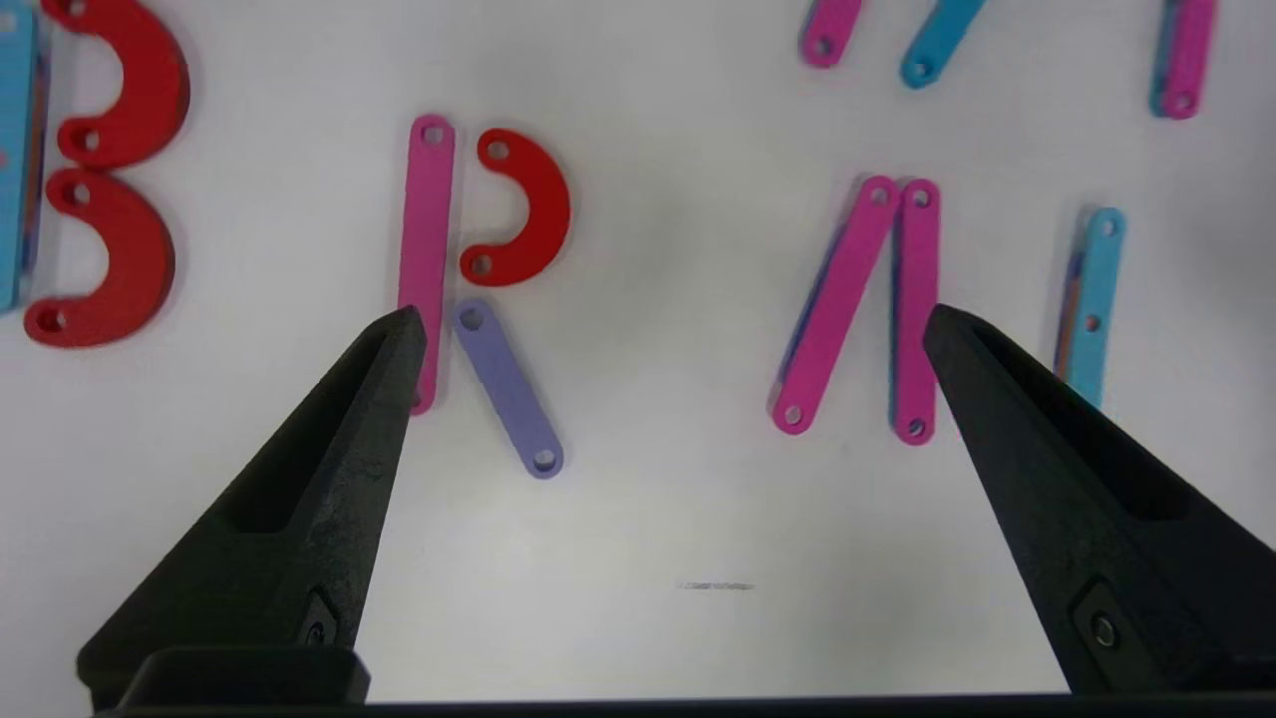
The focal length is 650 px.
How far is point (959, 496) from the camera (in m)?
0.335
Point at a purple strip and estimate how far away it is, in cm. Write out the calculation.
Location: (508, 389)
Endpoints: (464, 300), (552, 477)
Apparent size = sqrt((552 - 464)^2 + (477 - 300)^2) = 198 px
Actual size: about 8.9 cm
Distance = focal length * actual size / apparent size = 650 * 8.9 / 198 = 29.2 cm
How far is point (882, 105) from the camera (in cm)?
31.5
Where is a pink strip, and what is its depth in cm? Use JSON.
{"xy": [426, 249], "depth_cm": 27.6}
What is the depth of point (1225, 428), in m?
0.364
